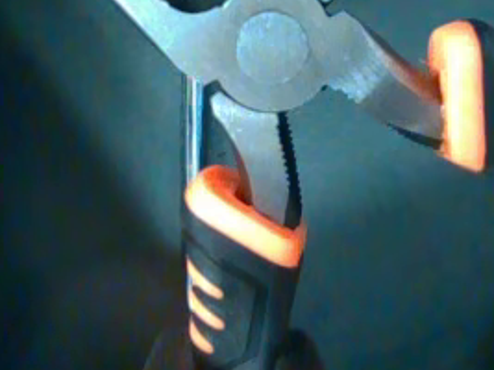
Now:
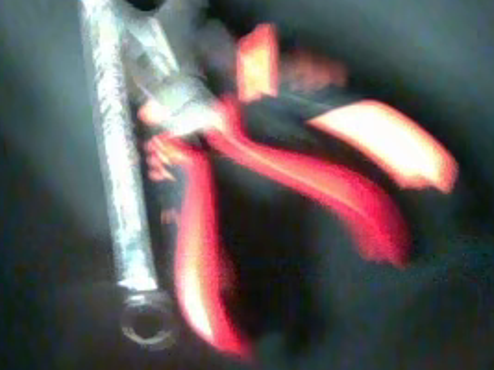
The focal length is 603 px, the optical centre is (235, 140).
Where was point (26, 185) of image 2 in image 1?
[104, 186]
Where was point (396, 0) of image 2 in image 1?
out of view
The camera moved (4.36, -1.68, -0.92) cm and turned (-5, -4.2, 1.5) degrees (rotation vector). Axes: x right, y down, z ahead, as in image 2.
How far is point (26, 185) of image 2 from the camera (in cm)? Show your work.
Same point in image 1: (104, 186)
Lens distortion: small
Corrected for the turn = (104, 186) rotated by (5, 4.2, -1.5) degrees = (151, 136)
Shift in x = 151 - 26 = 125 px
Pixels from centre = 151 - 235 = -84 px
Depth = (focal length * move right - pixels from centre * move ahead) / shift = (603 * 4.36 - (-84) * (-0.92)) / 125 = (2629.08 - 77.28) / 125 = 2551.8 / 125 = 20.4 cm
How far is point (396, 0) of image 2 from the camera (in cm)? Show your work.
Same point in image 1: out of view, so can't triangulate
Estimated depth ≈ 17.2 cm
